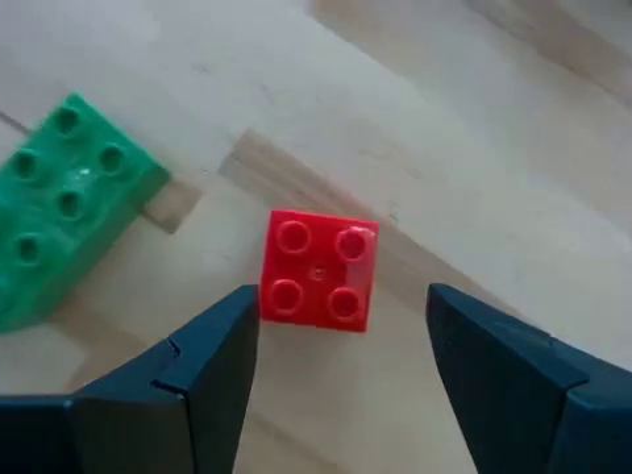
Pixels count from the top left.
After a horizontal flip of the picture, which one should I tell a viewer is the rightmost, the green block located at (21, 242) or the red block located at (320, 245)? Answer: the green block
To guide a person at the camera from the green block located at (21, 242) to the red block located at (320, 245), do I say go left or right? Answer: right
